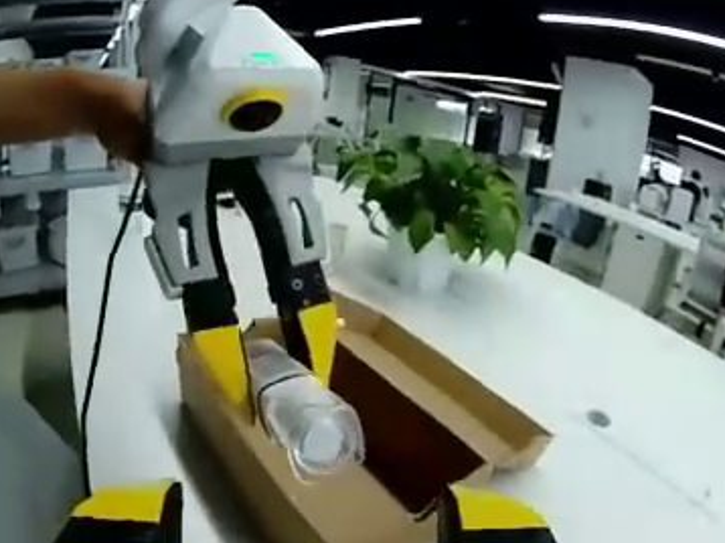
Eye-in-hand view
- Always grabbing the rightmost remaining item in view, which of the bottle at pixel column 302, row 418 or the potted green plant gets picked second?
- The bottle.
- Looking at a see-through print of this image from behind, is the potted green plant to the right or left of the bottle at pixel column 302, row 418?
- Left.
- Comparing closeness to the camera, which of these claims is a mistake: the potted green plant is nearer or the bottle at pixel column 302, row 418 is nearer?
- The potted green plant is nearer.
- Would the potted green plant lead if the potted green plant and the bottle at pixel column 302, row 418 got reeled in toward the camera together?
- No.
